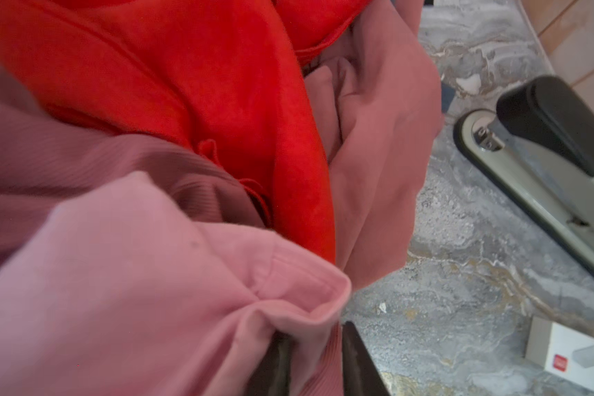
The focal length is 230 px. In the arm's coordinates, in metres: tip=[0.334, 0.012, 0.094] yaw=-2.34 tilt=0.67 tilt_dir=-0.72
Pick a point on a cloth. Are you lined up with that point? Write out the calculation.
Cloth: pixel (183, 71)
Where the gripper would land if lowered straight down: (313, 335)
Gap right in the image ~ -0.063 m
Gap up in the image ~ 0.112 m
Image right, in the arm's axes = (cos(yaw), sin(yaw)) = (cos(-2.34), sin(-2.34)) = (-0.696, -0.718)
Image up, in the arm's axes = (-sin(yaw), cos(yaw)) = (0.718, -0.696)
Move = gap right * image right + gap up * image up = -0.063 * (-0.696, -0.718) + 0.112 * (0.718, -0.696) = (0.124, -0.033) m
New position = tip + move = (0.334, 0.012) + (0.124, -0.033) = (0.458, -0.021) m
Distance to move = sqrt(0.124**2 + (-0.033)**2) = 0.128 m
Lined up (within 0.02 m)? 0.128 >= 0.02, so no
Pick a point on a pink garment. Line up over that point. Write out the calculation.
Pink garment: pixel (374, 82)
Where the gripper would land if lowered straight down: (313, 335)
Gap right in the image ~ 0.035 m
Gap up in the image ~ 0.122 m
Image right, in the arm's axes = (cos(yaw), sin(yaw)) = (cos(-2.34), sin(-2.34)) = (-0.696, -0.718)
Image up, in the arm's axes = (-sin(yaw), cos(yaw)) = (0.718, -0.696)
Move = gap right * image right + gap up * image up = 0.035 * (-0.696, -0.718) + 0.122 * (0.718, -0.696) = (0.063, -0.110) m
New position = tip + move = (0.334, 0.012) + (0.063, -0.110) = (0.397, -0.098) m
Distance to move = sqrt(0.063**2 + (-0.110)**2) = 0.127 m
Already lined up (within 0.02 m)? 0.127 >= 0.02, so no
